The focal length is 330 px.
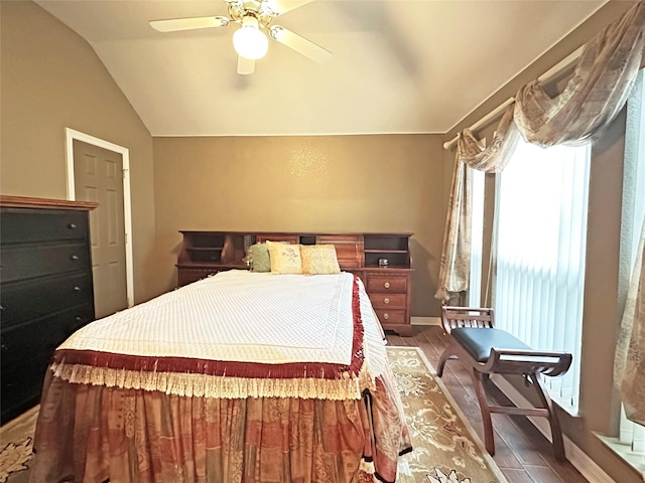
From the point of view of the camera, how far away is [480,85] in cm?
283

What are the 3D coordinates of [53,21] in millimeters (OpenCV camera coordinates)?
(-2205, -1808, 2691)

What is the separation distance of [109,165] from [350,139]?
2686 millimetres

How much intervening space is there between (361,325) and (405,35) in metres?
2.37

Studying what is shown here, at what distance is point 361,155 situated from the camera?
403 centimetres

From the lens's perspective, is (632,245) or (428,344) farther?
(428,344)

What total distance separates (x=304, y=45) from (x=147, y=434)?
215 centimetres

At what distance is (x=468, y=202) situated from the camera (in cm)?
320

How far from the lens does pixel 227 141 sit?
4145 mm

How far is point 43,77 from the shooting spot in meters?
2.61

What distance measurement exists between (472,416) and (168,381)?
1836mm

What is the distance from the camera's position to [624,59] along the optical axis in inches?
52.3

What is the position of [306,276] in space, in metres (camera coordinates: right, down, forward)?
(-0.15, 0.33, 3.10)

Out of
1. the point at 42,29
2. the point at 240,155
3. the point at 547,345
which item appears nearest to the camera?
the point at 547,345

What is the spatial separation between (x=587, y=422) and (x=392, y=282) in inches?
82.9

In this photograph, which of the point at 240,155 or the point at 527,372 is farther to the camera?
the point at 240,155

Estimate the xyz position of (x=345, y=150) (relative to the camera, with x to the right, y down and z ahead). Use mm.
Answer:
(279, -1123, 4035)

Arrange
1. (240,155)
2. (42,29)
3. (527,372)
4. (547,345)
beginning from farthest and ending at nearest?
(240,155) > (42,29) > (547,345) > (527,372)

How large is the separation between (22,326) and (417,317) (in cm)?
367

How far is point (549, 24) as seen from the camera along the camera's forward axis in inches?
76.0

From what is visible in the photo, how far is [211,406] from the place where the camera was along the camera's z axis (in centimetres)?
130

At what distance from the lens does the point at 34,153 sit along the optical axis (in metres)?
2.54

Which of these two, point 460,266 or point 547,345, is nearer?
point 547,345
